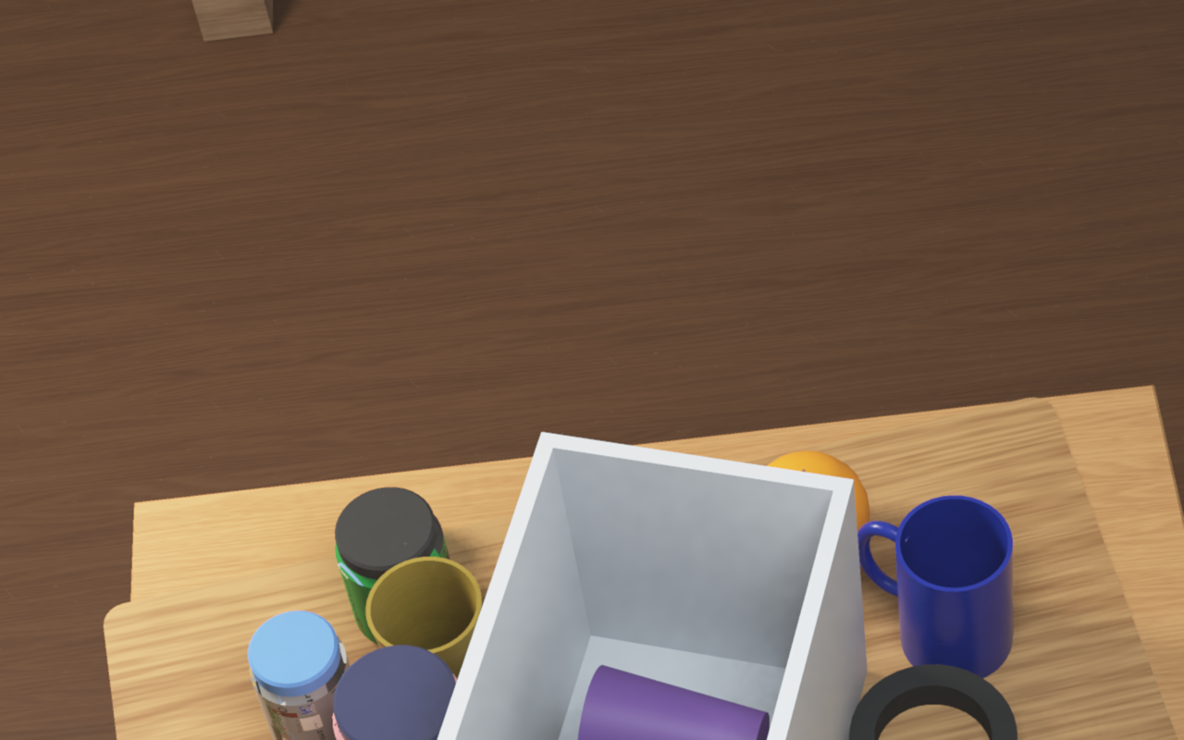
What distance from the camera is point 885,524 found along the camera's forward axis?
200.3 centimetres

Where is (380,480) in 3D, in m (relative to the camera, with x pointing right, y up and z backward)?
(-0.151, -0.079, -2.191)

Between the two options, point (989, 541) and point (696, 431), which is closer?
point (989, 541)

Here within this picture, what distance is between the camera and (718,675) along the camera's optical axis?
2.056 m

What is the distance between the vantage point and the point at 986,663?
2.023 m

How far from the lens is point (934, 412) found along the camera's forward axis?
7.135ft

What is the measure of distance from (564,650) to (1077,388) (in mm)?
1290

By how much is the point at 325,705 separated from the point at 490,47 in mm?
1692

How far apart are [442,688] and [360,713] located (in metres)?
0.053

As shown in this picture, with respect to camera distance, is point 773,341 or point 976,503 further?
point 773,341

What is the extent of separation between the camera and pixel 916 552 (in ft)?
6.641

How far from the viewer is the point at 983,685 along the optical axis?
2004 millimetres

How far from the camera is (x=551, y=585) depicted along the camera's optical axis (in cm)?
196.3

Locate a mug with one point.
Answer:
[949,559]

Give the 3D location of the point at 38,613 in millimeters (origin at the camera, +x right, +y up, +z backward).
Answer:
(-571, -251, -3158)

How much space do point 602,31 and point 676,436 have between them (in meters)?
0.600

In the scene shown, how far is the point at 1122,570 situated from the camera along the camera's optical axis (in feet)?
6.812
